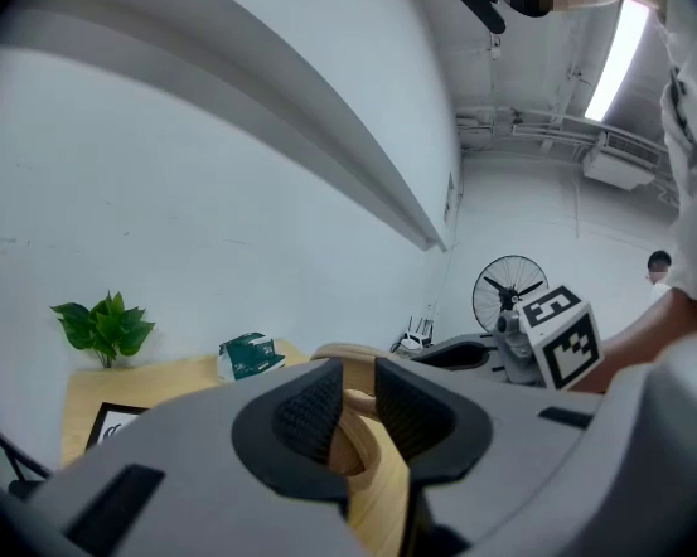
Operator: Which one is closer up, the spot at pixel <318, 272> or the spot at pixel <458, 240>?
Robot: spot at pixel <318, 272>
Operator: How far is the spot at pixel <429, 330> from where the picture was taken (centimeters)? Number only.
Robot: 225
Operator: How far from the spot at pixel <458, 240> is the spot at pixel <472, 199> (centimeters)? Number only.
Robot: 70
Operator: Compute the depth of the spot at pixel <369, 190> in camera coordinates. Report lengths in centimeters. Number only.
Robot: 91
Operator: I want the depth gap: how far behind the spot at pixel <356, 300> is the spot at pixel <509, 183> (centimeters)? Number only.
Robot: 108
Operator: How far off is the spot at pixel <472, 199> from whoever took this picture (centimeters)? Number only.
Robot: 245
Operator: Taking depth into account, what's the distance between the spot at pixel <318, 272> and the spot at pixel <356, 300> (centimeters)? Number only.
Robot: 37
